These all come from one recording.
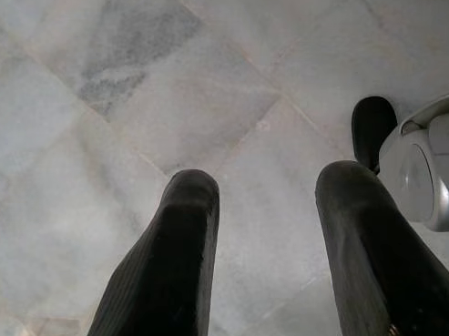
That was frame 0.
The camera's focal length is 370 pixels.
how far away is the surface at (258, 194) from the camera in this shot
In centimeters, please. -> 64.8 cm
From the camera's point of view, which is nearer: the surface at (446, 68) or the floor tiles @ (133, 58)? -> The surface at (446, 68)
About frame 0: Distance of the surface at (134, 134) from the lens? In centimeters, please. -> 68.0 cm
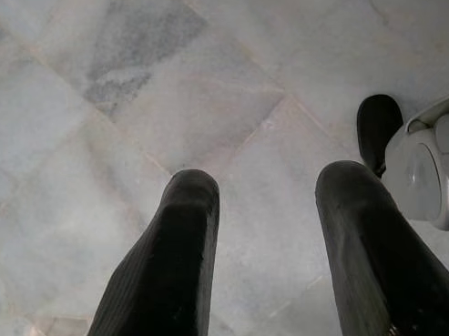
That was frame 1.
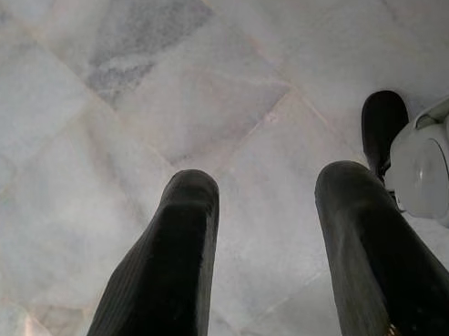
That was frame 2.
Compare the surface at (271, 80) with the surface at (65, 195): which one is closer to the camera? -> The surface at (271, 80)
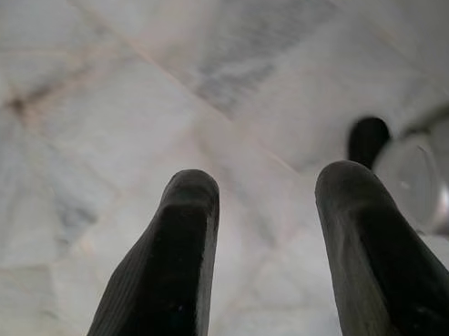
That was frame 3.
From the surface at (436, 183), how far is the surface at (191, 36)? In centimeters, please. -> 48.9 cm
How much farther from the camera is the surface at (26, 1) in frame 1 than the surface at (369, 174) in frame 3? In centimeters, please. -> 60.6 cm
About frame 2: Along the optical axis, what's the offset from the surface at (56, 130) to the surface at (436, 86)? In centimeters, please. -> -15.9 cm
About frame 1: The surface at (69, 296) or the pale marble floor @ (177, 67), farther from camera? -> The surface at (69, 296)
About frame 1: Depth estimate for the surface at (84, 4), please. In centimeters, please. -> 67.1 cm
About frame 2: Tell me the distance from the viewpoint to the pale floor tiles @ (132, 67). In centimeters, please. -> 66.3 cm
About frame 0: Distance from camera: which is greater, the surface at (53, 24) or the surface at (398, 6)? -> The surface at (53, 24)
